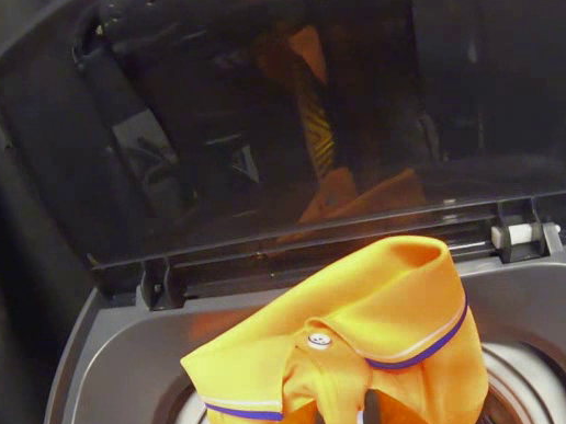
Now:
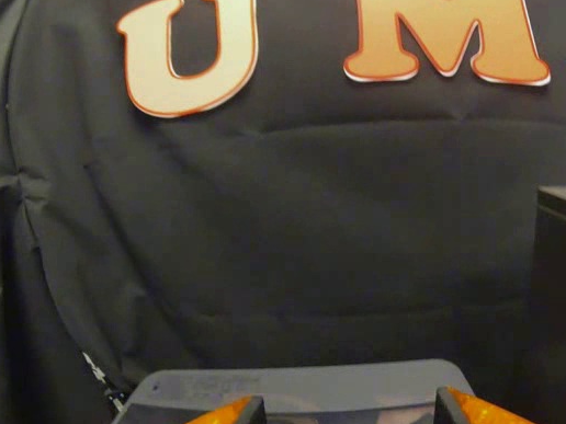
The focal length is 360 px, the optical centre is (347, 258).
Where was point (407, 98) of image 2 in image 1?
out of view
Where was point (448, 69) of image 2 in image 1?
out of view
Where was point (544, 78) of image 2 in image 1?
out of view
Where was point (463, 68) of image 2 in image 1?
out of view
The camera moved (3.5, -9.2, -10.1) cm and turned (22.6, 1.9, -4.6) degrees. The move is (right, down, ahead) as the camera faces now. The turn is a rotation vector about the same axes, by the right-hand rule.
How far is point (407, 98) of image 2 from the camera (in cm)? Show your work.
Same point in image 1: out of view, so can't triangulate
Estimated depth: about 51.1 cm
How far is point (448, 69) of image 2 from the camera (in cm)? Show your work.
Same point in image 1: out of view, so can't triangulate
Estimated depth: about 48.7 cm
